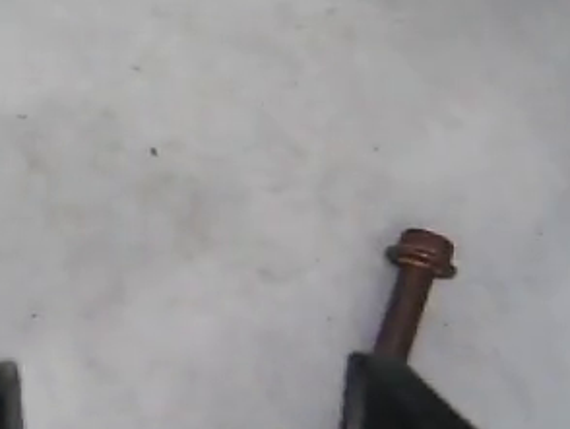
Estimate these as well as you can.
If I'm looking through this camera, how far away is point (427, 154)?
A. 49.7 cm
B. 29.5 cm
B
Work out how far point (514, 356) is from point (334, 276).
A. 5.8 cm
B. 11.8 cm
A
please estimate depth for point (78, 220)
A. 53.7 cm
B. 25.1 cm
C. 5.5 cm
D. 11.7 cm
B
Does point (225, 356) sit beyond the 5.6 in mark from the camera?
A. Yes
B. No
A
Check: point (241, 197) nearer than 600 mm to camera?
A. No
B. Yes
B
